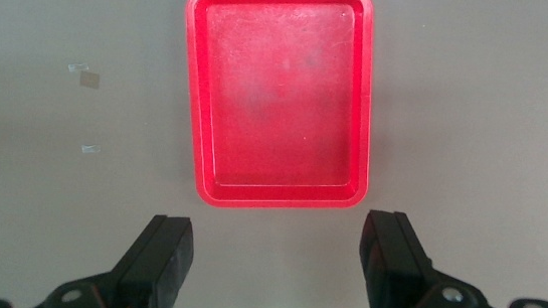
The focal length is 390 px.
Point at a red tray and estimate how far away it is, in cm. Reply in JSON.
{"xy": [281, 53], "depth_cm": 58.5}
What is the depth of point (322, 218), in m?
0.640
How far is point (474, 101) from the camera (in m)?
0.597
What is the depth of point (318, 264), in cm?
65.6
